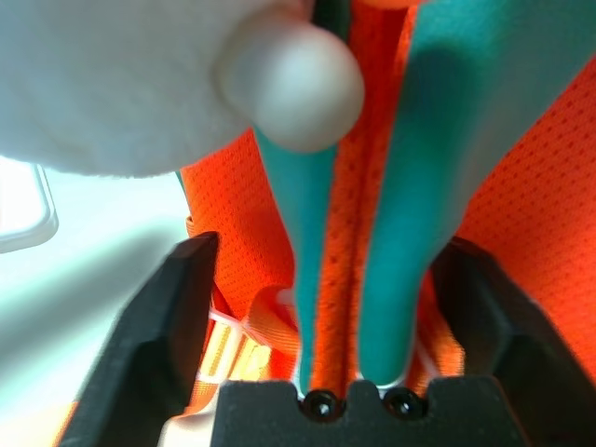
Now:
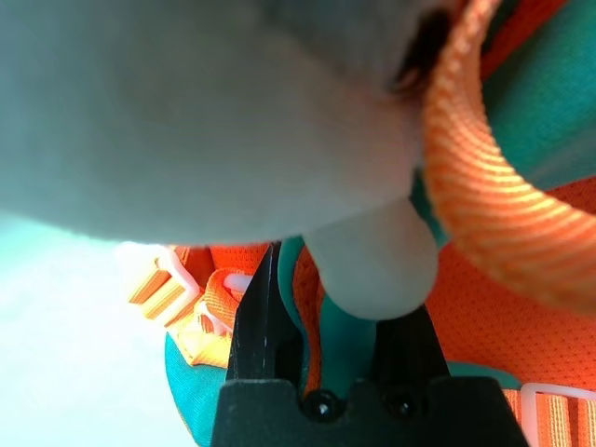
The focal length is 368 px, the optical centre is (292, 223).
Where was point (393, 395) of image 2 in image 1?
on the gripper
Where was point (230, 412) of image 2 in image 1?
on the gripper
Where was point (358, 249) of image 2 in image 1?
out of view
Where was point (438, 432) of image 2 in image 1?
on the gripper
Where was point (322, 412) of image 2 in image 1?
on the gripper
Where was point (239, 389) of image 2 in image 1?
on the gripper
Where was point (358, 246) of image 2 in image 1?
out of view
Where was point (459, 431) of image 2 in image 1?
on the gripper
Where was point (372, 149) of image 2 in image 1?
out of view
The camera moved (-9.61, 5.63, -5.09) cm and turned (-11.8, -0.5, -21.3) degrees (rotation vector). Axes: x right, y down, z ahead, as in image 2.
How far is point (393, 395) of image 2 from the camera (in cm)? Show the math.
In image 1: it moves with the camera, so can't triangulate
Depth by eye ≈ 6.5 cm
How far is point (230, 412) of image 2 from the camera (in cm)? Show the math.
In image 1: it moves with the camera, so can't triangulate
Depth by eye ≈ 6.0 cm
